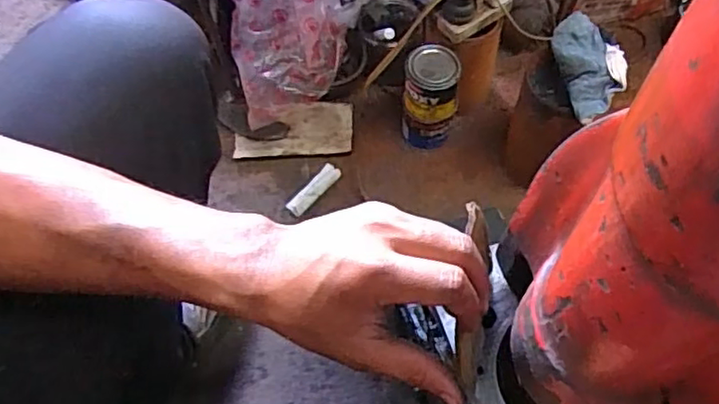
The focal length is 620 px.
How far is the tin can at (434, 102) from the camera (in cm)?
84.7
